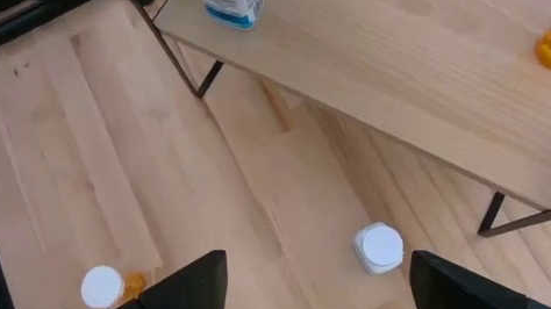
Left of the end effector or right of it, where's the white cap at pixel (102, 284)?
Left.
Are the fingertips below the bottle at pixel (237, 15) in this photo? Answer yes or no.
Yes.
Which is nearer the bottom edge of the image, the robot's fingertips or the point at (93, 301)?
The point at (93, 301).
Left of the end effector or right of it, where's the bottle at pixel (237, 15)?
Left.
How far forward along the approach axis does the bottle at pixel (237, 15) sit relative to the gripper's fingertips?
28.5 centimeters.
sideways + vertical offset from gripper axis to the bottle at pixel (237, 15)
5.7 centimeters to the left, then 9.2 centimeters up.
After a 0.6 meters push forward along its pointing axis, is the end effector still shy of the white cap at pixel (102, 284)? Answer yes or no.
No.
